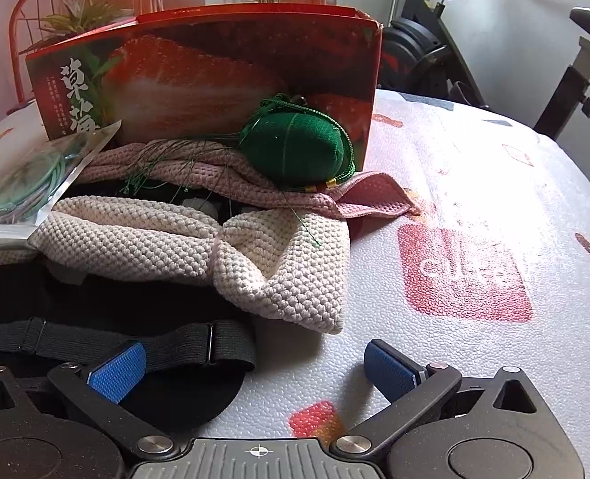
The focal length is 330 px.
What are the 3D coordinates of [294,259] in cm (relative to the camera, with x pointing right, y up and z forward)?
(0.0, -0.9, 15.9)

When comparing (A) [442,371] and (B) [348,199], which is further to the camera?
(B) [348,199]

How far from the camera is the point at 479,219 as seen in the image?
9.75 inches

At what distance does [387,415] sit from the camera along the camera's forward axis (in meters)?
0.067

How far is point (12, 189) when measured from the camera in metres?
0.189

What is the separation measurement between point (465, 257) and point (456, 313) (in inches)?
2.06

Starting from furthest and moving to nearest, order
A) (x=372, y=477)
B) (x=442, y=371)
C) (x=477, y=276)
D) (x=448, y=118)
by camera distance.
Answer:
(x=448, y=118) > (x=477, y=276) > (x=442, y=371) > (x=372, y=477)

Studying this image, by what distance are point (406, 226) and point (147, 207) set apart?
17.2cm

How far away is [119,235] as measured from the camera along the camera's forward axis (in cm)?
16.0

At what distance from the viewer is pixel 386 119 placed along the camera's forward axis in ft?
1.263

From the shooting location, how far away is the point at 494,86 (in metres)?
0.962

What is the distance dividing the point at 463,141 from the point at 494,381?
36.2 cm

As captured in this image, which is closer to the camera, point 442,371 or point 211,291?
point 442,371

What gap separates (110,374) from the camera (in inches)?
3.54

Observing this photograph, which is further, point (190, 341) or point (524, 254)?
point (524, 254)

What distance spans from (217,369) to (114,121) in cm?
23.2

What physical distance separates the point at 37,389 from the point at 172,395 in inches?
2.87

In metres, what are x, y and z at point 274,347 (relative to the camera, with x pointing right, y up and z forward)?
(-0.010, -0.052, 0.159)

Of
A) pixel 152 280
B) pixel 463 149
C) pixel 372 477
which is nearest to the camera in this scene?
pixel 372 477

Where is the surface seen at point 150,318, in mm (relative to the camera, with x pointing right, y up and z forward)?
(-72, -39, 155)

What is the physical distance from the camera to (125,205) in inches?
7.05

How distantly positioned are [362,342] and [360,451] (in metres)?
0.111

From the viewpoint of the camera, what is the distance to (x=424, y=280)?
7.69 inches
